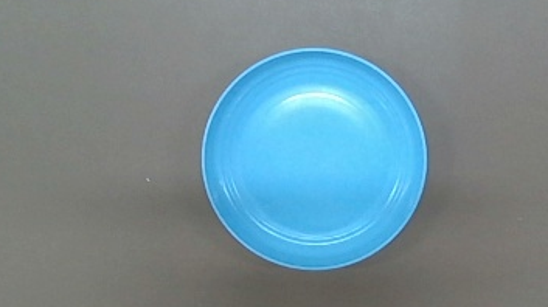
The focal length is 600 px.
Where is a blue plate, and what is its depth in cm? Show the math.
Pixel: (315, 144)
Edges: (202, 158), (426, 158)
Apparent size = 426 - 202 = 224 px
True size ≈ 19.7 cm
Distance from the camera = focal length · true size / apparent size = 600 · 19.7 / 224 = 52.8 cm
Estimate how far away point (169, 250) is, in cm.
56.7
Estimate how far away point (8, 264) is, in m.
0.57
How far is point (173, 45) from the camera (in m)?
0.53
